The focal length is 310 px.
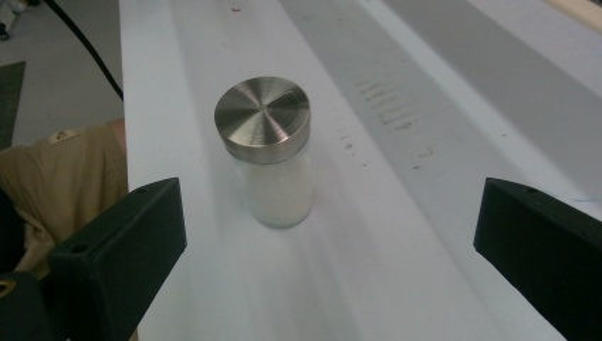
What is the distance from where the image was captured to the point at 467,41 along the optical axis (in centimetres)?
38.4

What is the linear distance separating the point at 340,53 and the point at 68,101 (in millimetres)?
1270

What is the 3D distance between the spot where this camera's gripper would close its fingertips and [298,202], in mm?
119

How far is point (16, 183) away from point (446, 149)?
0.579 metres

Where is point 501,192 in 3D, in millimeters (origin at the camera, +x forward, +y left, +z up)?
(85, -56, -6)

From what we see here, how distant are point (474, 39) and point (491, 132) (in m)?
0.161

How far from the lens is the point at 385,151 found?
28.9 cm

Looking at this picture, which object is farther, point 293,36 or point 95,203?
point 95,203

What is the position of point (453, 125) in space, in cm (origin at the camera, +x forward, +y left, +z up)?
(30.6, -15.2, 4.4)

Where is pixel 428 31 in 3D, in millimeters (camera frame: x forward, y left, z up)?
(398, -166, 179)

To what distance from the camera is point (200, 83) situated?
0.351 m

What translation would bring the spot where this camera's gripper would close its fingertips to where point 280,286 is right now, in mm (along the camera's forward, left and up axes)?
(112, 23, -78)

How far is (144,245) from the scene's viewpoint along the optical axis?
0.073m

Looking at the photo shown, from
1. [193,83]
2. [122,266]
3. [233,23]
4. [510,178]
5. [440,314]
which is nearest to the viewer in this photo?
[122,266]

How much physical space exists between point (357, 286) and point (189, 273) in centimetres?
12.4

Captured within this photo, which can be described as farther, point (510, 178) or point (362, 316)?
point (510, 178)

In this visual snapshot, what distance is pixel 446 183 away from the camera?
0.268m

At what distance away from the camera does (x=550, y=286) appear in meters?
0.074

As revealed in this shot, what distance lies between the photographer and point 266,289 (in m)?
0.223

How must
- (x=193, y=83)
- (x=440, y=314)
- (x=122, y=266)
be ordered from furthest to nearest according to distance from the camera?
(x=193, y=83) → (x=440, y=314) → (x=122, y=266)

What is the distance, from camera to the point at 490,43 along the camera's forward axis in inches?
15.04

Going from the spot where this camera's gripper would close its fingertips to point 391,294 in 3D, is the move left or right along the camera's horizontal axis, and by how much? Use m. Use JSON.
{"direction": "right", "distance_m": 0.056}

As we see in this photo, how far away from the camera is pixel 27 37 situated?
146.0 cm

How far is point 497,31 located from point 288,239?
383 mm

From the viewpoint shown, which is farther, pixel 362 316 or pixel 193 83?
pixel 193 83

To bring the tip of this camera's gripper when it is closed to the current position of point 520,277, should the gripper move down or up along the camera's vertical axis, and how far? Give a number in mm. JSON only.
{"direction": "down", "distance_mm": 22}

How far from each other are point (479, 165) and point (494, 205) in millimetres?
218
